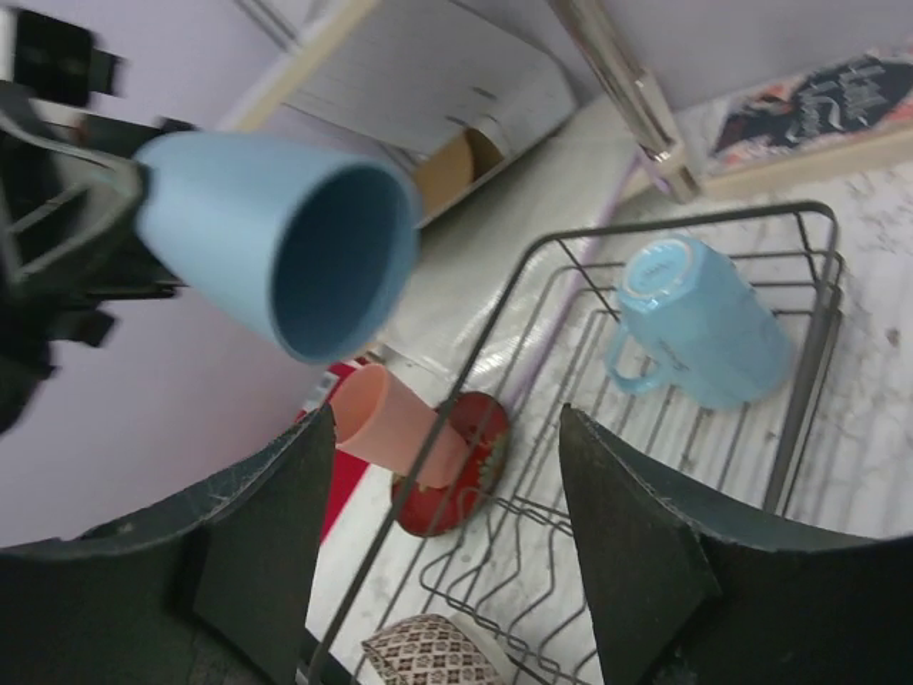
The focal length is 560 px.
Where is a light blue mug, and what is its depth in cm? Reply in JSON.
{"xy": [715, 343], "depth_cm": 34.2}
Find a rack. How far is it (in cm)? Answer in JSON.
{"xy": [505, 570], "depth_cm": 46.6}
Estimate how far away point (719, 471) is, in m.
0.39
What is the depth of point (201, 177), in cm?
19.6
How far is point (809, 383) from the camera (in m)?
0.28
